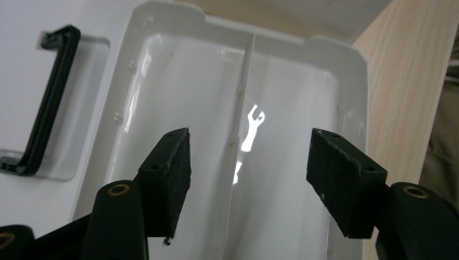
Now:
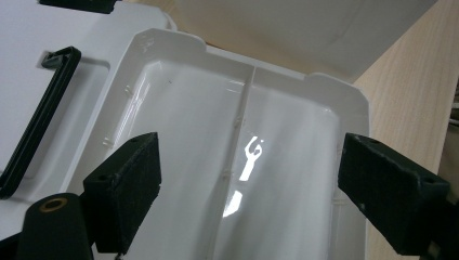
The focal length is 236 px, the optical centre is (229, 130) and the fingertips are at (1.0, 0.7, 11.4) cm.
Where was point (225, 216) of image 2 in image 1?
[235, 183]
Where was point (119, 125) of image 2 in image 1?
[127, 100]
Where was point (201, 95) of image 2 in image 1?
[203, 67]
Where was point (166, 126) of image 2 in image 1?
[172, 99]
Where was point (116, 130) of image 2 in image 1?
[124, 105]
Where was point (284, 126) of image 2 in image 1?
[285, 92]
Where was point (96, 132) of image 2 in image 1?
[108, 109]
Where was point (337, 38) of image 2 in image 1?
out of view
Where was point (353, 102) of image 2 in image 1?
[352, 64]
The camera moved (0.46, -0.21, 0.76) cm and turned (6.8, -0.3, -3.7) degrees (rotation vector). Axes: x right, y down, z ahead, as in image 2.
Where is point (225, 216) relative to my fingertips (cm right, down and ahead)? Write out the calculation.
Same point in image 1: (235, 183)
Lens distortion: small
Without the rotation = (235, 183) rotated by (-6.8, 0.3, 3.7) degrees = (232, 214)
Disparity in x = 232 - 225 = 7 px, too small to triangulate
Estimated depth ≈ 16.3 cm
Right of the camera = (x - centre x) × depth / focal length = (225 - 229) × 16.3 / 236 = -0.3 cm
Down from the camera = (y - centre y) × depth / focal length = (216 - 130) × 16.3 / 236 = 5.9 cm
Offset = (right, down, depth) - fingertips = (-0.3, 5.9, 16.3) - (1.0, 0.7, 11.4) = (-1.3, 5.2, 4.9) cm
Between the fingers? no
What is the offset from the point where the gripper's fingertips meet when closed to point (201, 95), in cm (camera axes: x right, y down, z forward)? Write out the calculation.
Same point in image 1: (203, 67)
Lens distortion: small
Without the rotation = (203, 67) rotated by (-6.8, 0.3, 3.7) degrees = (208, 95)
Disparity in x = 208 - 201 = 7 px, too small to triangulate
Estimated depth ≈ 18.3 cm
Right of the camera = (x - centre x) × depth / focal length = (201 - 229) × 18.3 / 236 = -2.2 cm
Down from the camera = (y - centre y) × depth / focal length = (95 - 130) × 18.3 / 236 = -2.7 cm
Offset = (right, down, depth) - fingertips = (-2.2, -2.7, 18.3) - (1.0, 0.7, 11.4) = (-3.2, -3.4, 6.9) cm
Between the fingers? no
